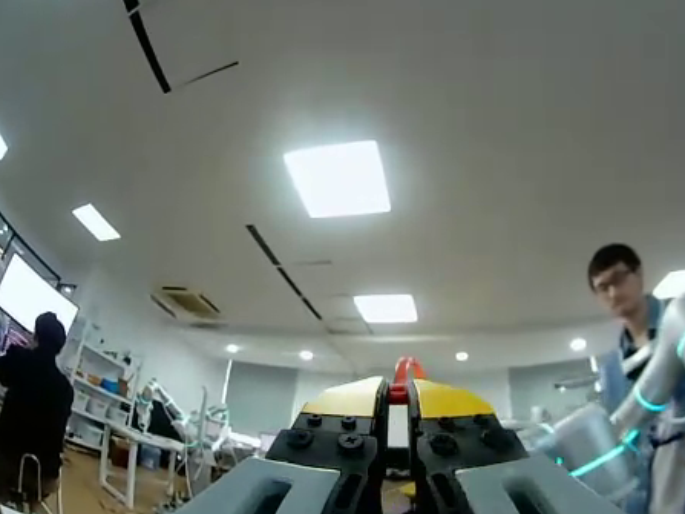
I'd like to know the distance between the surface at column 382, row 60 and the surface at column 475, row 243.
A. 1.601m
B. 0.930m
A

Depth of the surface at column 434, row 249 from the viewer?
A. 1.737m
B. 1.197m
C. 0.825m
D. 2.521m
D

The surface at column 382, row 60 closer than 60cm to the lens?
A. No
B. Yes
A

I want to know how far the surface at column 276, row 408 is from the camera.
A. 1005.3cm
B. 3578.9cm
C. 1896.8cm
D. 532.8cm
D

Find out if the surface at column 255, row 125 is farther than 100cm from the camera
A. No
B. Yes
B

